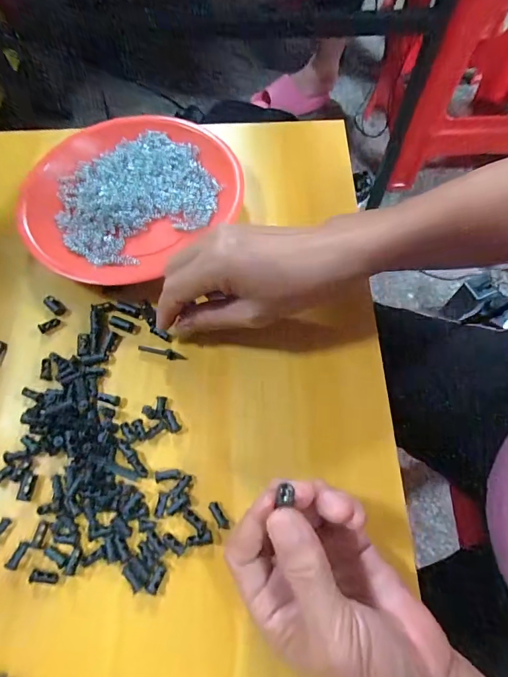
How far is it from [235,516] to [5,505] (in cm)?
15.5

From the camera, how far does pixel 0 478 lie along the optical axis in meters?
0.267

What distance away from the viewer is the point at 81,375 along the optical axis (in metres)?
0.292

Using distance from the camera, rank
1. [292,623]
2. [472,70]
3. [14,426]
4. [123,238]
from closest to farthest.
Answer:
[292,623]
[14,426]
[123,238]
[472,70]

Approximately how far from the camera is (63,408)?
27.3 centimetres

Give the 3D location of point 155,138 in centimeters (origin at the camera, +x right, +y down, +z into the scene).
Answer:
(-9.5, -19.4, 37.7)

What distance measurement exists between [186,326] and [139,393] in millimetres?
63

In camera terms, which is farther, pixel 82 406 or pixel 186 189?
pixel 186 189

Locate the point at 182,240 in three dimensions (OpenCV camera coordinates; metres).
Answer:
(-0.063, -0.087, 0.346)

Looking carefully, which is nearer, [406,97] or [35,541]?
[35,541]

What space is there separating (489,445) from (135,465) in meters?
0.340

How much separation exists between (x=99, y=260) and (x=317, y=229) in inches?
7.56

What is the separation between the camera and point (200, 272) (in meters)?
0.247

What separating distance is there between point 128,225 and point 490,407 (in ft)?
1.270

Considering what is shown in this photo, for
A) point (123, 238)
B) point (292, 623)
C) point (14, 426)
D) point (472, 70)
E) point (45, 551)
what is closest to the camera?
point (292, 623)

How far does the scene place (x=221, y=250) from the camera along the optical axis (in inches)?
9.55

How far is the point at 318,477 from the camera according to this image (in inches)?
10.71

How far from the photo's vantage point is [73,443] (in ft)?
0.869

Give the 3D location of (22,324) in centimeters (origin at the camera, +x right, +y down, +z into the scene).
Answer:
(-19.0, -1.1, 31.9)

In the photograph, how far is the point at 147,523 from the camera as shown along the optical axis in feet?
0.840

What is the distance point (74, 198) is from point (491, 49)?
1264 mm

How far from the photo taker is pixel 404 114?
3.849 feet

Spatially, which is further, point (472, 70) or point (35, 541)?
point (472, 70)
